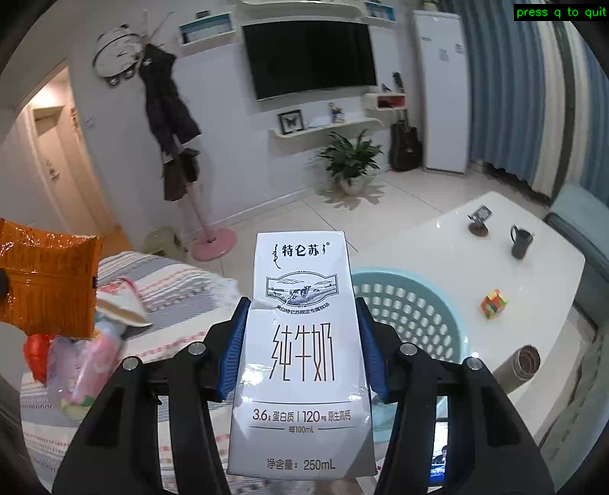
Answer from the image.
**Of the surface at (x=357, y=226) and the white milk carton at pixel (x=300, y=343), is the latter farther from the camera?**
Nope

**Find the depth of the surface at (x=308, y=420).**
Approximately 2.8 inches

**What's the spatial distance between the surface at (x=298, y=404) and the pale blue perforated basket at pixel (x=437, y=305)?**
Approximately 12.2 inches

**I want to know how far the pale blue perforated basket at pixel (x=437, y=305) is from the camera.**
Approximately 12.1 inches

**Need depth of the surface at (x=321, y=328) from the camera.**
Approximately 3.9 inches

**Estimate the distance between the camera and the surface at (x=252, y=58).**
Approximately 47.6 inches

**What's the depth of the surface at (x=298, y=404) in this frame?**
Approximately 3.0 inches

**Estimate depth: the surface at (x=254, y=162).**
Approximately 67.3 inches

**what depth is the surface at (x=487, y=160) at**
Approximately 70.3 inches

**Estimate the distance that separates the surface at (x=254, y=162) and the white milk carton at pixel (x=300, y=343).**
Approximately 70.9 inches

